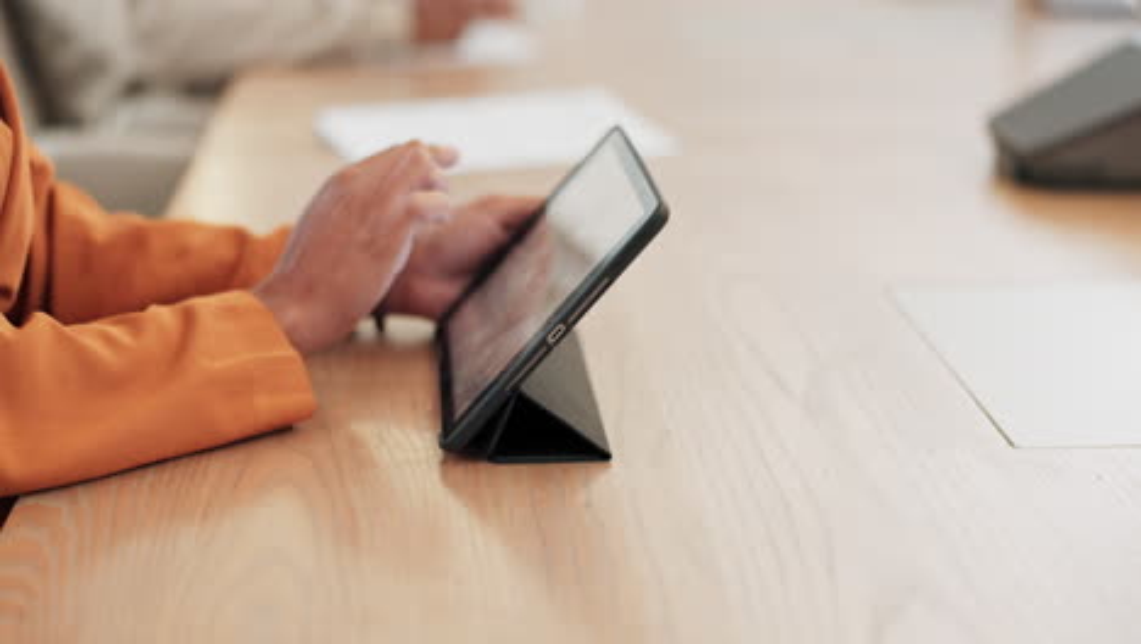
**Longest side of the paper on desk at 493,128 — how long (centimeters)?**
29.3

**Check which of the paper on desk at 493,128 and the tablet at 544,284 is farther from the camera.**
paper on desk

